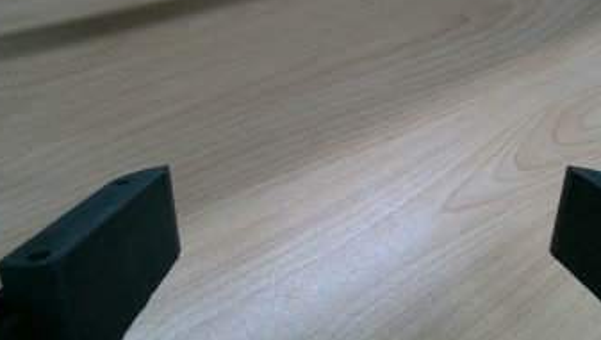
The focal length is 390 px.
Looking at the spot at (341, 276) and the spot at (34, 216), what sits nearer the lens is the spot at (341, 276).
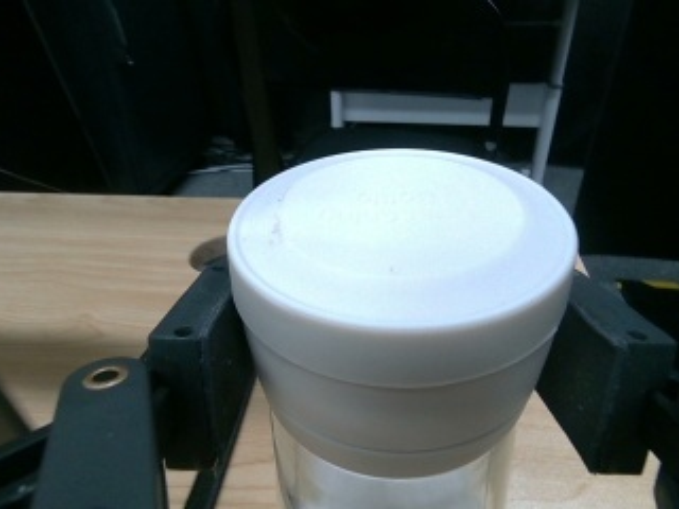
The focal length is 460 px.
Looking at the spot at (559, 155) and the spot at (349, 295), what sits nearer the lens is the spot at (349, 295).
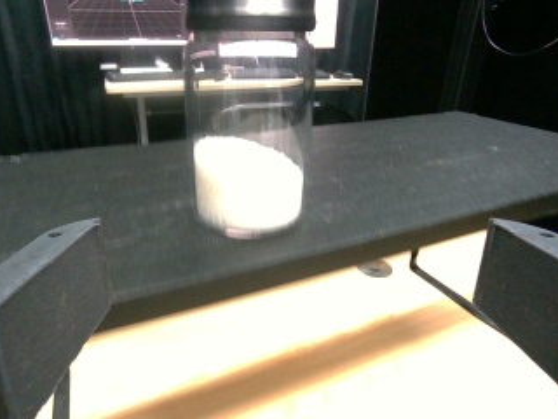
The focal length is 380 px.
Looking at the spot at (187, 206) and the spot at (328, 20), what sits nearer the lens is the spot at (187, 206).
